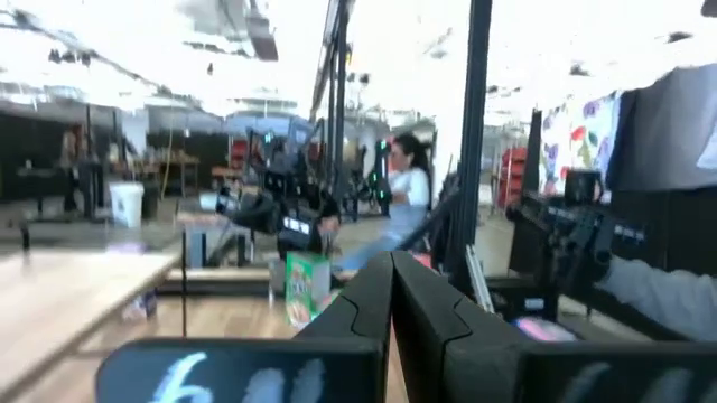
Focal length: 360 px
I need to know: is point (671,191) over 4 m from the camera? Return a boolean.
false
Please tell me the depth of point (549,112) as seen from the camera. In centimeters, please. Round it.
about 317 cm
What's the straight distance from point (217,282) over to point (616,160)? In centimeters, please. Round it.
about 255 cm
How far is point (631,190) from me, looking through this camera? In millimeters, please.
about 2204 mm
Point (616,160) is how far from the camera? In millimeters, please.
about 2333 mm
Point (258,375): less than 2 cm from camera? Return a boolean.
false
